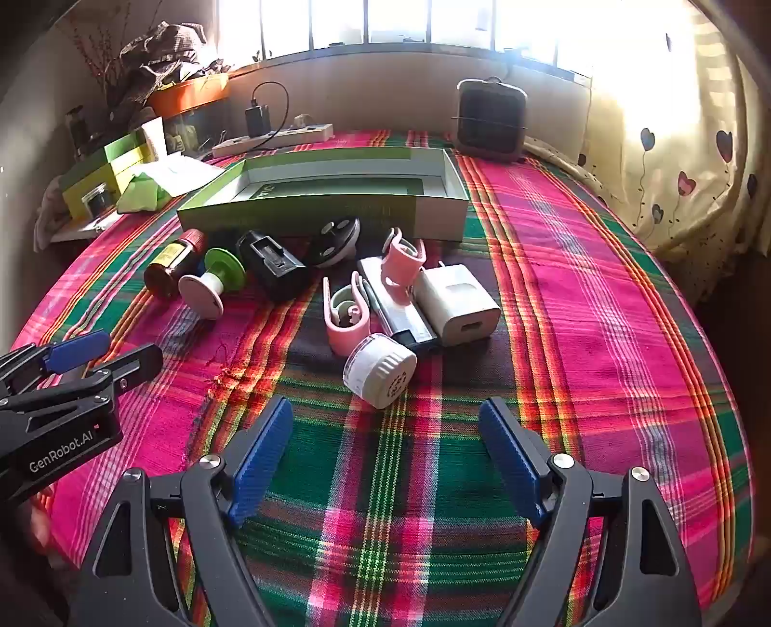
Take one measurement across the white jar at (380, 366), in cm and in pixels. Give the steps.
Real size ≈ 2.6 cm
Endpoints: (359, 397), (397, 343)
Size in pixels = sqrt((397 - 359)^2 + (397 - 343)^2) = 66 px
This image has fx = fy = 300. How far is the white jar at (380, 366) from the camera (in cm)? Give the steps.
Depth = focal length * real size / size in pixels = 300 * 2.6 / 66 = 11.8 cm
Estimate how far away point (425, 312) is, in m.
0.152
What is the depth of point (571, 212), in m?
0.275
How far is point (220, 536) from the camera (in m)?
0.044
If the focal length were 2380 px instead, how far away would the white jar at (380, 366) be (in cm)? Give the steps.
Depth = focal length * real size / size in pixels = 2380 * 2.6 / 66 = 93.8 cm
